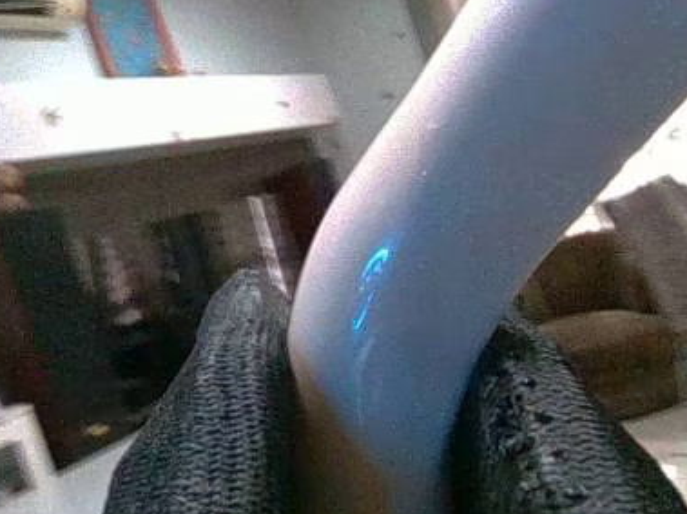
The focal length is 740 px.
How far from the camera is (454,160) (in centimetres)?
7.2

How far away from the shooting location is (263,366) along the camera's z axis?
0.074 m

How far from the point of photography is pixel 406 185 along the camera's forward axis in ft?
0.240

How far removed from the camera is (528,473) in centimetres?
6.3

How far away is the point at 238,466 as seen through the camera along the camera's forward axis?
6.1 cm

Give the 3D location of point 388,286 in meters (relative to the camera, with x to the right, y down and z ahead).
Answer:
(0.004, 0.003, 0.072)

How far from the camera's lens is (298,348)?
78mm

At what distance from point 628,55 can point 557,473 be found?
39mm

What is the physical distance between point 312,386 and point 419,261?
1.7cm

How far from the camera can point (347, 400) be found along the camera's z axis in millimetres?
74

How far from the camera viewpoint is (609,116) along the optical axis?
0.073 m

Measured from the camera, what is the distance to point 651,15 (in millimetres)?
70

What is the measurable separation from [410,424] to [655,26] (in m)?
0.044

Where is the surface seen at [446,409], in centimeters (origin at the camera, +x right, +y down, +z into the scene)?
(1.0, 1.5, 7.4)

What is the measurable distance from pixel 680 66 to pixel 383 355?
0.040m

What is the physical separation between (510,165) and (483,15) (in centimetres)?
1.6

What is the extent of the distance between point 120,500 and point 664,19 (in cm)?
6.5

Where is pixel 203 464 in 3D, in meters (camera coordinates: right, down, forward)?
(-0.012, 0.017, 0.061)
